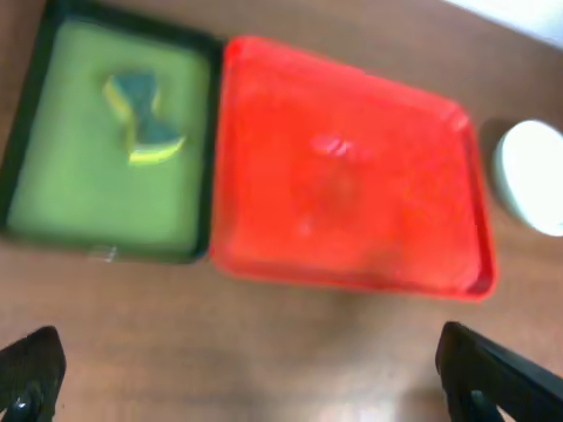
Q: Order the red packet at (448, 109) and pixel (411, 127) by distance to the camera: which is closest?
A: I can't spot any red packet.
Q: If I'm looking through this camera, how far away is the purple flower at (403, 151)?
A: I don't see a purple flower.
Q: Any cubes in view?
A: no
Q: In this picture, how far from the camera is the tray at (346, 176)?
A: I'd say 19.6 in.
